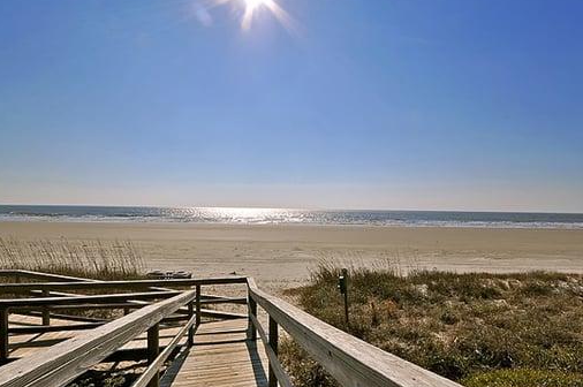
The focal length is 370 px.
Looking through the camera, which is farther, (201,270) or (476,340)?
(201,270)

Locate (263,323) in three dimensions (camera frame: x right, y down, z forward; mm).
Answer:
(-616, 2862, 8130)

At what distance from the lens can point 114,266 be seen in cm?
1405

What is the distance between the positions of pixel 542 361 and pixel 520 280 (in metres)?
6.82

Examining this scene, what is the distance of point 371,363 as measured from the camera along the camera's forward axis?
1.24 metres

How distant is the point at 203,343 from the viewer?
18.3ft

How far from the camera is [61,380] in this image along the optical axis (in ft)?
4.75

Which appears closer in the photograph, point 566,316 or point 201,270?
point 566,316

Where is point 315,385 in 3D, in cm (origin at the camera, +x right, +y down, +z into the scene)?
(32, 258, 492)

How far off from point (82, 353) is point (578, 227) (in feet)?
196

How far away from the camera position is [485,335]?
6305mm

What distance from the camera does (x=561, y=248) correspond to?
2481cm

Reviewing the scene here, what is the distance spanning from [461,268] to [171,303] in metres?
15.0

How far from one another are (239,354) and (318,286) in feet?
20.3

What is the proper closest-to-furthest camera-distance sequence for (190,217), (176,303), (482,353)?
1. (176,303)
2. (482,353)
3. (190,217)

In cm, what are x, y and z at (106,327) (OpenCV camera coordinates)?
(-107, 78, 216)

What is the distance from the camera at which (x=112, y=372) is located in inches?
218

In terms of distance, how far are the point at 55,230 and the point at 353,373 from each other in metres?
39.2

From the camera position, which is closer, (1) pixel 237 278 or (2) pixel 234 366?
(2) pixel 234 366

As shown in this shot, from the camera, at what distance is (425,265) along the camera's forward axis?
17.1 metres

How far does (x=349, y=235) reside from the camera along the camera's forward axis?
3382cm

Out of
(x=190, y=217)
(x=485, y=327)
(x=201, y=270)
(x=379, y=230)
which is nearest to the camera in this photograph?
(x=485, y=327)

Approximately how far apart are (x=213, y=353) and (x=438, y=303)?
621 centimetres
